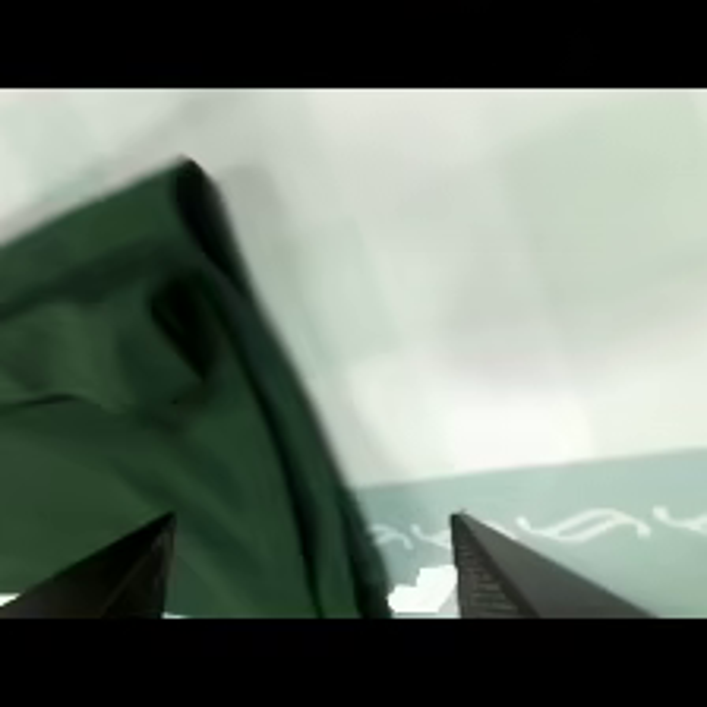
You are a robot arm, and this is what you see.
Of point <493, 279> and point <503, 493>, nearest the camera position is point <493, 279>.
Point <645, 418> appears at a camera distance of one hundred seventy-eight millimetres.
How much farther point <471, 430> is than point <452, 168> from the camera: thirty-one millimetres.
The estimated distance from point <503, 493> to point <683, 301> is seventy-seven millimetres.
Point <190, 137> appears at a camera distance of two hundred twenty millimetres.
